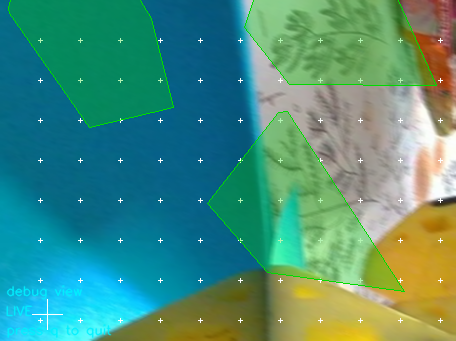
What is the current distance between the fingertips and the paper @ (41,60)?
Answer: My estimate: 6.1 centimeters.
